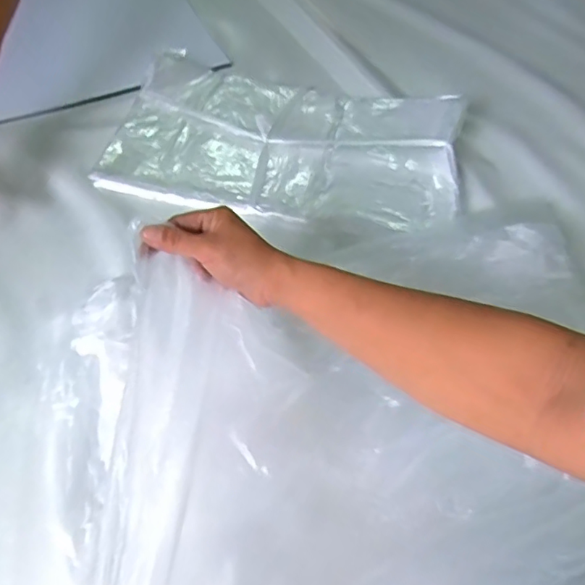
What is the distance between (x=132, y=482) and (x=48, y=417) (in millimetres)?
160

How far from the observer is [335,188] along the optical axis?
654 mm

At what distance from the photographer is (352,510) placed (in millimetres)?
436

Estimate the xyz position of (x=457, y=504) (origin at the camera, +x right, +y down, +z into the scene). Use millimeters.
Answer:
(130, 167, 439)

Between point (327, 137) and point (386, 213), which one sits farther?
point (327, 137)

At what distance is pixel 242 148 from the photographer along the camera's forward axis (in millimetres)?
699

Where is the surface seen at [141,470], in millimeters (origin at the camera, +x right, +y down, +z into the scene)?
(-98, 116, 363)

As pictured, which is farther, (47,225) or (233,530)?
(47,225)

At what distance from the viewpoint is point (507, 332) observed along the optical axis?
0.347 meters

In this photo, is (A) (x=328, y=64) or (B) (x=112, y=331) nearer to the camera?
(B) (x=112, y=331)

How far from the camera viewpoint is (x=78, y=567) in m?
0.417

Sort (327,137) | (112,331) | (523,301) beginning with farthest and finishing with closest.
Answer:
1. (327,137)
2. (523,301)
3. (112,331)

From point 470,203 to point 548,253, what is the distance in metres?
0.124

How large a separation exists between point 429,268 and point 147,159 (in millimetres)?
361

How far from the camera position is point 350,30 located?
0.882 meters

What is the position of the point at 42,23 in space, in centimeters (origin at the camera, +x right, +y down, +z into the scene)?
(-44.2, -47.6, 98.7)

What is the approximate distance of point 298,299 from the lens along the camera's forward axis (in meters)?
0.425

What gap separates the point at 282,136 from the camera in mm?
699

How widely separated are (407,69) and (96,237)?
0.502 m

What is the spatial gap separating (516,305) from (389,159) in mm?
238

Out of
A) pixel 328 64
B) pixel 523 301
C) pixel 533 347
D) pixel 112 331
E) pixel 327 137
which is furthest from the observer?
pixel 328 64

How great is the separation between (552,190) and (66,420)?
0.600 m

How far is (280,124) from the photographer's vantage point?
0.715 m
